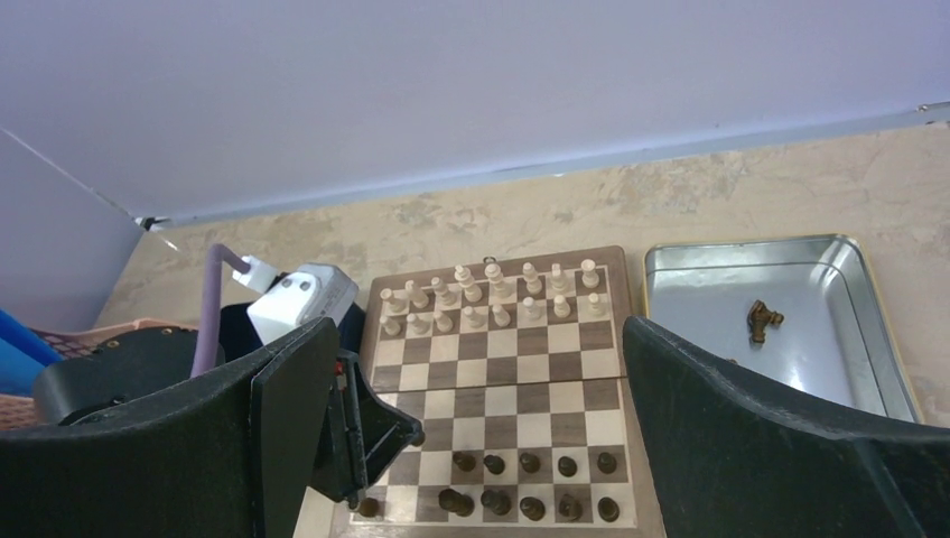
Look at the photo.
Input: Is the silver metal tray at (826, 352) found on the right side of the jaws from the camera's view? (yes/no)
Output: yes
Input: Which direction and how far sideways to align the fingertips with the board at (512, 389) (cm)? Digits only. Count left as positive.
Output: -2.8
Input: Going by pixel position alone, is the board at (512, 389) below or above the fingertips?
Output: below
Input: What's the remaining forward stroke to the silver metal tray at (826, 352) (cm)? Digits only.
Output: 12.9
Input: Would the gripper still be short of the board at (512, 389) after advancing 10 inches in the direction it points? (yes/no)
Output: no
